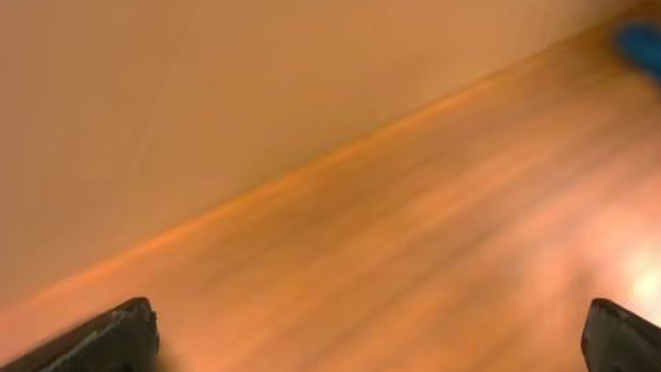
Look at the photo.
How far into the scene is point (206, 225), counting from the camera? In millimetres, please. Answer in a sentence. -> Its depth is about 558 millimetres.
is the camera less than 740 millimetres away from point (215, 314) -> Yep
How far into the scene is point (223, 255), counting from the camera? In millimetres, please. Tell me briefly. -> About 529 millimetres.
Estimate the camera's range to point (299, 262). In millimetres, please. Tell me briefly. -> About 515 millimetres.
Give the depth of point (449, 322) relative to the camera. In millimetres, please. Answer in a sentence. -> It's roughly 454 millimetres from the lens.
What is the distance between the camera and point (10, 311)? In millimetres, please. Answer in a sentence. -> That's 508 millimetres.
Estimate the distance that separates point (206, 225) and point (10, 311). In millimetres, please. Tell me briefly. -> approx 213 millimetres
How far off is point (215, 314) from point (223, 255)? In millimetres, please. Tell me briefly. -> Straight line: 71 millimetres.
